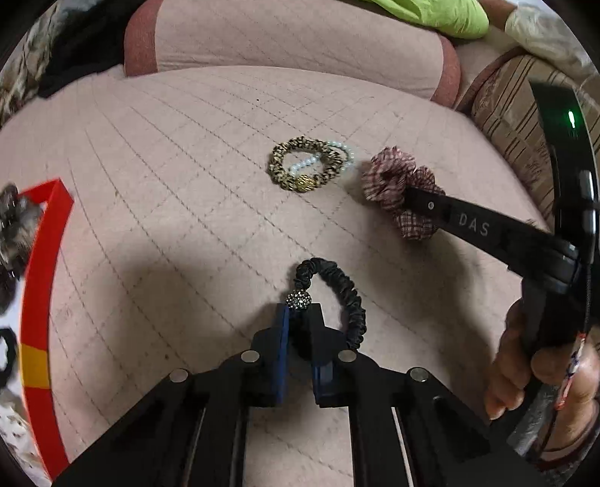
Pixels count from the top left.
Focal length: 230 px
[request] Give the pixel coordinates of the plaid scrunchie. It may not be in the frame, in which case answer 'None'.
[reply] (388, 179)
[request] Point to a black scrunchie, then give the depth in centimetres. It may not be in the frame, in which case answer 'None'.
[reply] (348, 296), 13 centimeters
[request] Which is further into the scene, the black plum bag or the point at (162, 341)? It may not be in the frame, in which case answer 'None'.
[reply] None
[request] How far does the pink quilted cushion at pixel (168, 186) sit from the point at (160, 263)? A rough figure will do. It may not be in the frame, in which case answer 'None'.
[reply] Approx. 6 centimeters
